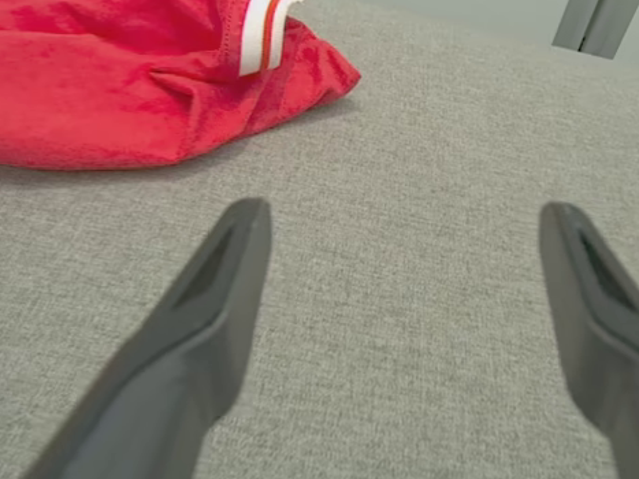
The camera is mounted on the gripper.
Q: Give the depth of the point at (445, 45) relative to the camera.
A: approximately 0.390 m
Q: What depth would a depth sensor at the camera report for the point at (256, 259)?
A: approximately 0.099 m
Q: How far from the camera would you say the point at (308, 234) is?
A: approximately 0.247 m
